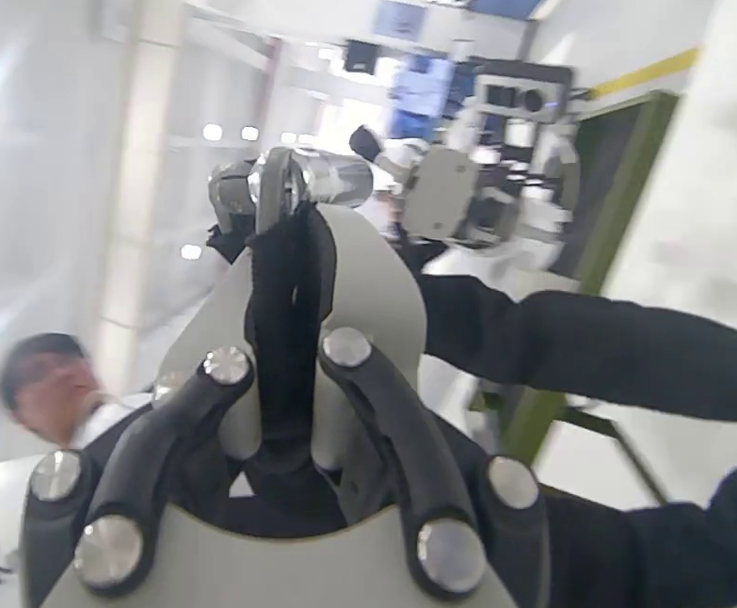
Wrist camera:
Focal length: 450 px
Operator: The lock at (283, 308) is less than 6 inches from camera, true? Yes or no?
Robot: Yes
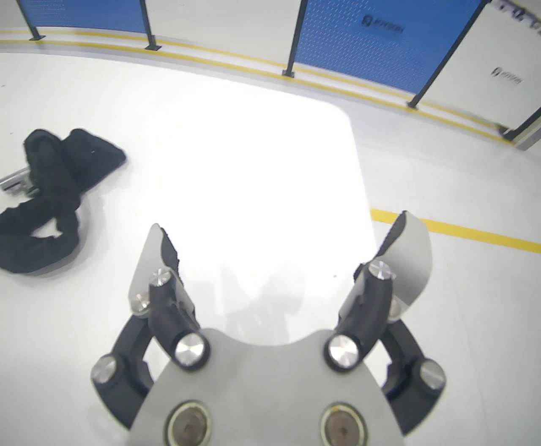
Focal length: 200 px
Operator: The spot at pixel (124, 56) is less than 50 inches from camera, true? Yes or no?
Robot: No
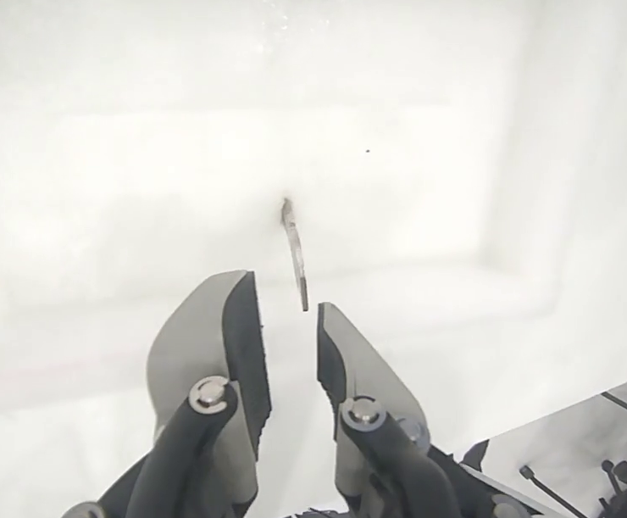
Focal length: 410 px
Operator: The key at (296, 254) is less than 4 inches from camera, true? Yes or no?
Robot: No
